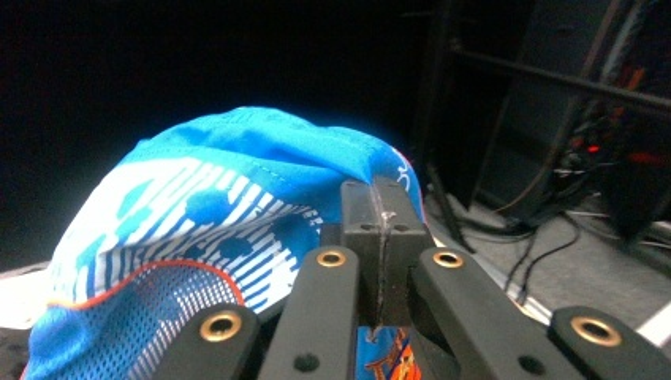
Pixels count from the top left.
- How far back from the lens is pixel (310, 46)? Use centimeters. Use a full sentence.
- From the viewpoint of this photo, pixel (310, 46) is 106.1 centimeters away.
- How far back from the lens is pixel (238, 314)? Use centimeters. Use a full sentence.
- From the viewpoint of this photo, pixel (238, 314) is 6.1 centimeters away.
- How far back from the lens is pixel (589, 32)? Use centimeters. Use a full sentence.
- From the viewpoint of this photo, pixel (589, 32) is 104.2 centimeters away.
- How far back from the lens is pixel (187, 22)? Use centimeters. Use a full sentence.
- From the viewpoint of this photo, pixel (187, 22) is 83.4 centimeters away.
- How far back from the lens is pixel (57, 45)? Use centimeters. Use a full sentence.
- From the viewpoint of this photo, pixel (57, 45) is 71.9 centimeters away.
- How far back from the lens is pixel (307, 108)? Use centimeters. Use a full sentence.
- From the viewpoint of this photo, pixel (307, 108) is 117.6 centimeters away.
